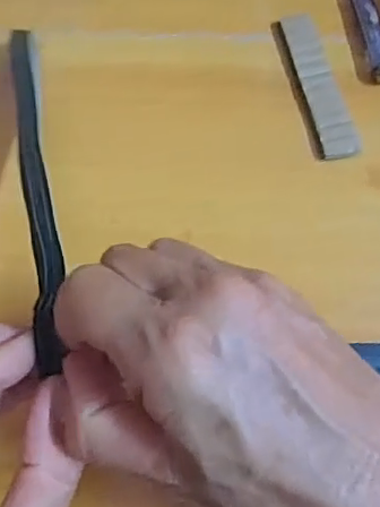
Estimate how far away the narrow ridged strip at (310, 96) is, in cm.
34.7
